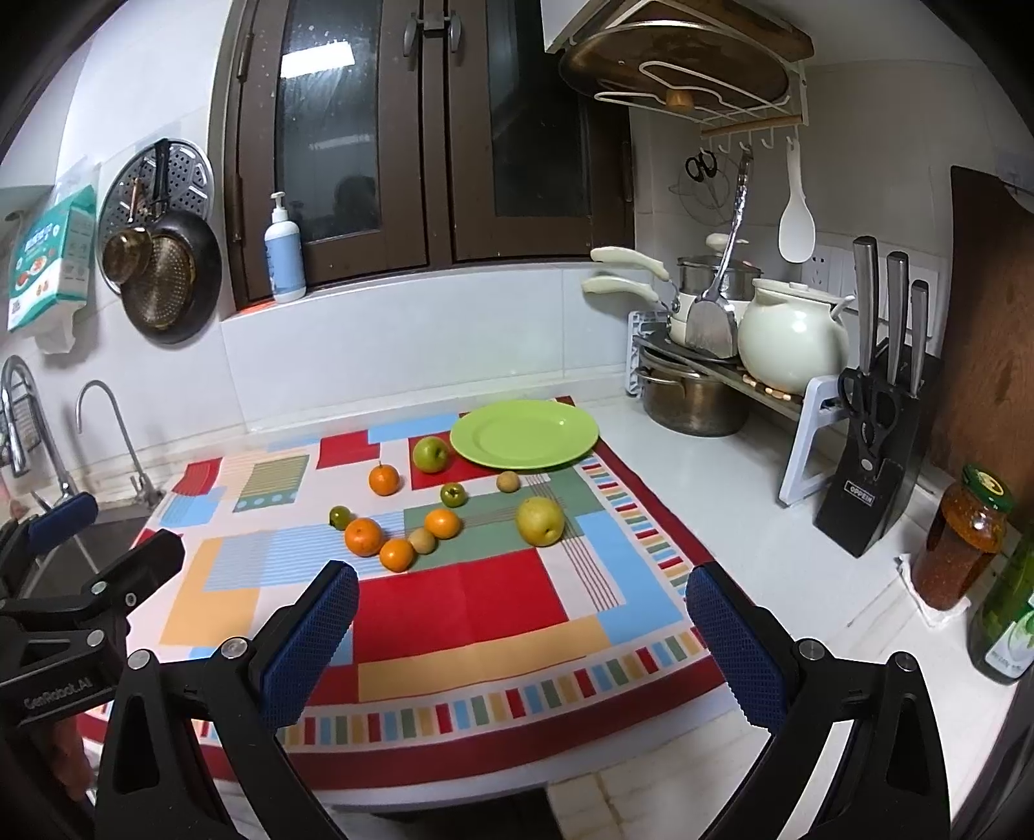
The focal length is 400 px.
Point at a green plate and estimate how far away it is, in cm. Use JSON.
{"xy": [518, 433], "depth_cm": 61.9}
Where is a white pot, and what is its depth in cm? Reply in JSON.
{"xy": [791, 331], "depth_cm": 36.6}
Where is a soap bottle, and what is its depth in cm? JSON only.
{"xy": [282, 234], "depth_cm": 47.2}
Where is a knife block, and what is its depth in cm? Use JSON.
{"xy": [859, 508], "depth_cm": 31.9}
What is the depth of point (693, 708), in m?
0.225
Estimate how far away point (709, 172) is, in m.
0.510
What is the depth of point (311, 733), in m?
0.207
